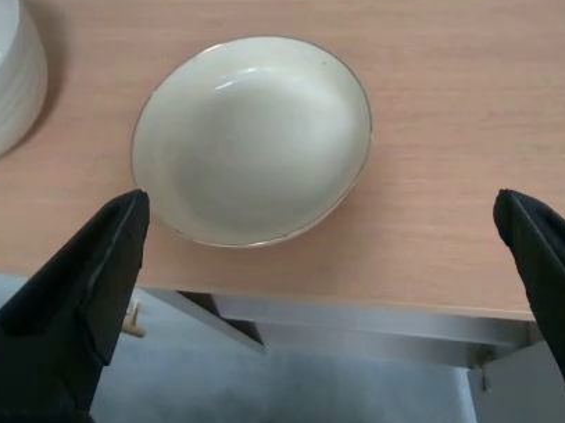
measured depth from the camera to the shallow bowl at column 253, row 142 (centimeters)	28.3
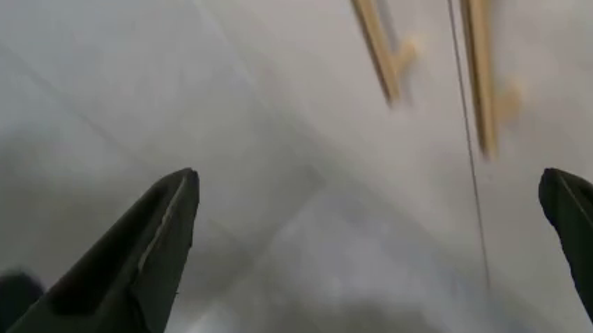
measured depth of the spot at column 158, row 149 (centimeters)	71.5
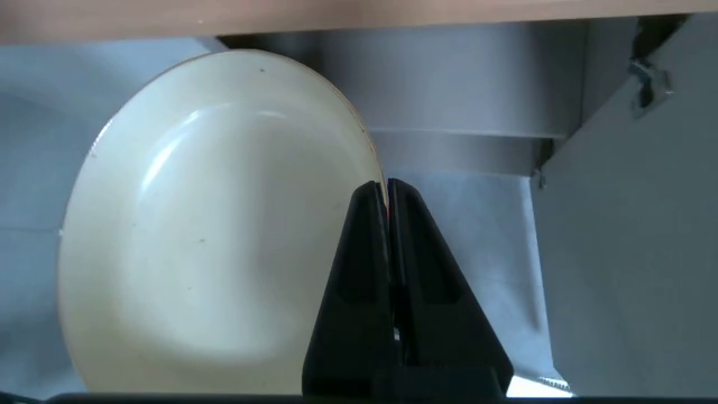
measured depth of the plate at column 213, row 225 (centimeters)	17.1
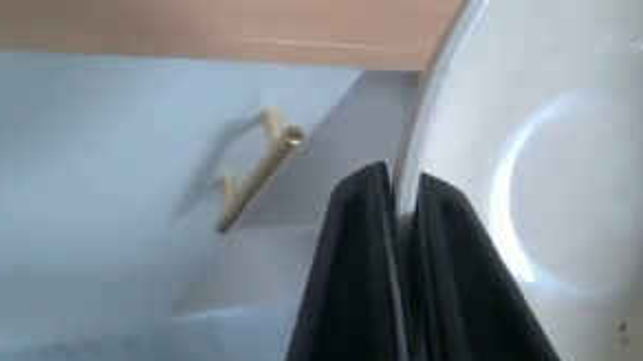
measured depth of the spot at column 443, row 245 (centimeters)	10.0
